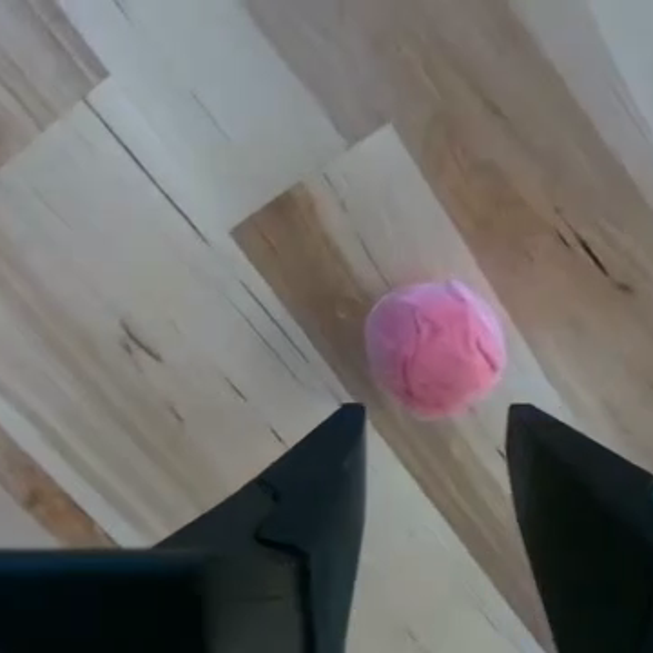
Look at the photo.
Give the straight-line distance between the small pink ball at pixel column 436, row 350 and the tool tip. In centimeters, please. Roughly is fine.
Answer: approximately 2 centimeters
